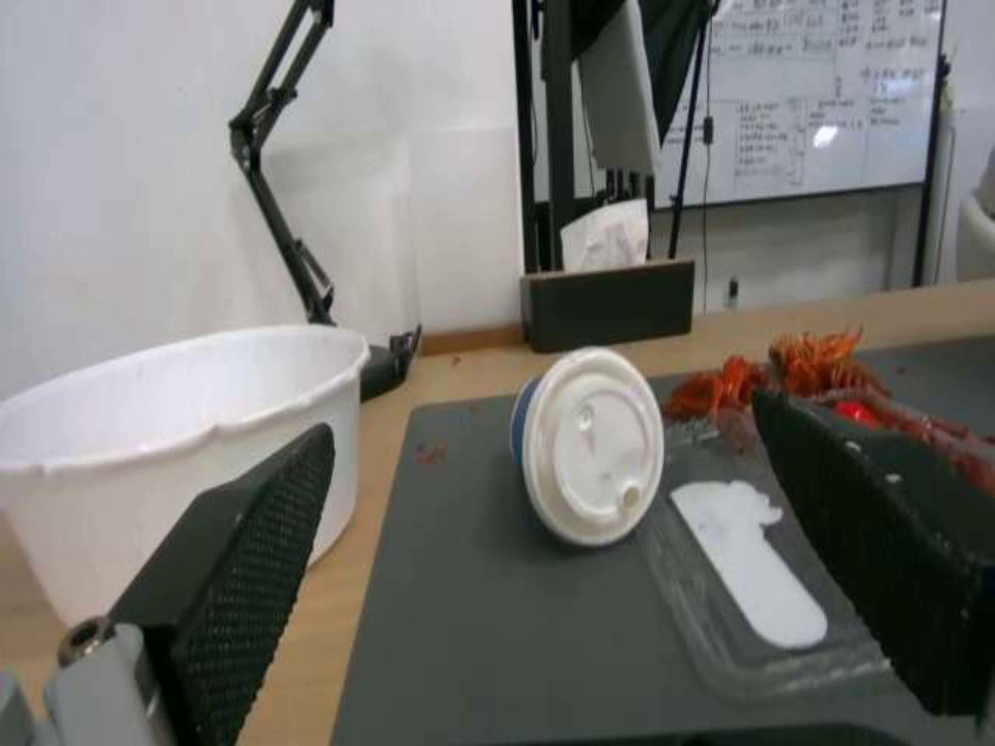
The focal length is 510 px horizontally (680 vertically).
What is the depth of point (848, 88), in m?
2.443
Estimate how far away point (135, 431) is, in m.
0.389
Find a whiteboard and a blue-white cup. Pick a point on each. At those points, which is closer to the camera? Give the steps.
Whiteboard: at (820, 93), depth ≈ 243.5 cm
Blue-white cup: at (590, 455), depth ≈ 29.6 cm
Comparison: 29.6 < 243.5
Answer: blue-white cup
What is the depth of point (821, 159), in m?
2.509
